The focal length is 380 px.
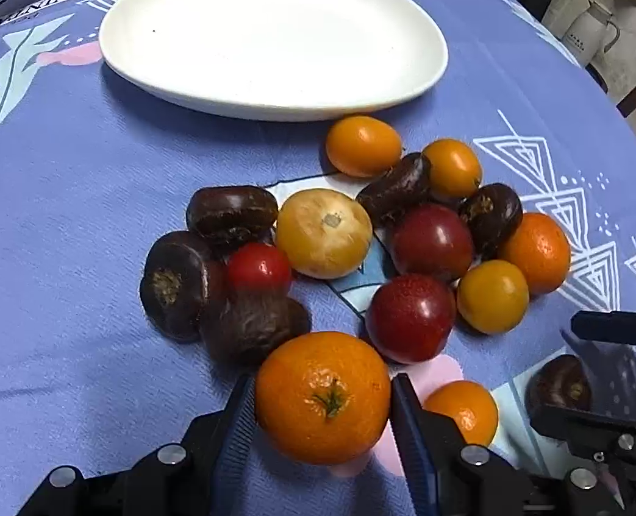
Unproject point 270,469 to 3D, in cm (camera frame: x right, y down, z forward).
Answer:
(-2.0, 8.6, 13.5)

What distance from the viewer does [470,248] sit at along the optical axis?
167 millimetres

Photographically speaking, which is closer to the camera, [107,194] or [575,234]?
[107,194]

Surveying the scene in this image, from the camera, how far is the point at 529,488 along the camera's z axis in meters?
0.061

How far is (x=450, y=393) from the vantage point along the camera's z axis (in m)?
0.138

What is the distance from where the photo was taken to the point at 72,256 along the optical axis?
0.527 feet

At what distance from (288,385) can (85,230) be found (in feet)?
0.465

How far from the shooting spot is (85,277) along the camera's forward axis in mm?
158

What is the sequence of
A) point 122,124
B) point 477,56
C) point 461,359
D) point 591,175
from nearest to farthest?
point 461,359
point 122,124
point 591,175
point 477,56

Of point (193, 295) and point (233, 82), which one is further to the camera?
point (233, 82)

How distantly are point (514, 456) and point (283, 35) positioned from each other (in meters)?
0.315

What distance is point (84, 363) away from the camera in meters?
0.140

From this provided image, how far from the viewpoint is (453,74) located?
0.276 meters

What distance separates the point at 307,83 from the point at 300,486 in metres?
0.230

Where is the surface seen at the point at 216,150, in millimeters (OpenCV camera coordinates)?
(-57, -62, 202)

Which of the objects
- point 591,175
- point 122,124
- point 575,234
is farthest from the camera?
point 591,175

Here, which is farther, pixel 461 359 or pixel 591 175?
pixel 591 175

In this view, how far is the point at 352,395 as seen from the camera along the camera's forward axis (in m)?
0.098

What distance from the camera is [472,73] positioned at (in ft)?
0.931

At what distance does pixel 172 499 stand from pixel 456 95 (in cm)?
30.3

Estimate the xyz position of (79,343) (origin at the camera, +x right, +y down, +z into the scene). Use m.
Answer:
(-0.110, 0.037, 0.143)

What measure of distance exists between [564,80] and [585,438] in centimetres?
38.9

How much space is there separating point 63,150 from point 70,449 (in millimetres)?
172
